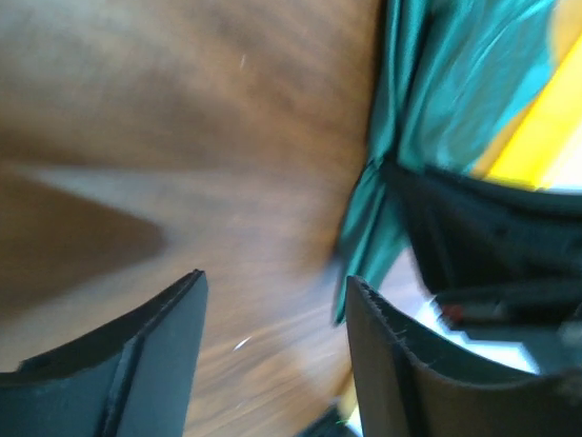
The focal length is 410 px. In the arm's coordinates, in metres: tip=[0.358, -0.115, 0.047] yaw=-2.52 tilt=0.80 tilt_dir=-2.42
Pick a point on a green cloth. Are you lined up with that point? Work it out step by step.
Green cloth: pixel (466, 61)
Going straight down, the gripper lands at: (211, 228)
Error right in the picture ~ 0.189 m
Error up in the picture ~ 0.015 m
Picture right, in the arm's axes = (cos(yaw), sin(yaw)) = (cos(-2.52), sin(-2.52)) = (-0.813, -0.582)
Picture up, in the arm's axes = (-sin(yaw), cos(yaw)) = (0.582, -0.813)
Move = error right * picture right + error up * picture up = 0.189 * (-0.813, -0.582) + 0.015 * (0.582, -0.813) = (-0.145, -0.122) m
New position = tip + move = (0.358, -0.115) + (-0.145, -0.122) = (0.213, -0.237) m
Distance to move = sqrt((-0.145)**2 + (-0.122)**2) = 0.189 m
Lined up (within 0.02 m)? 0.189 >= 0.02, so no
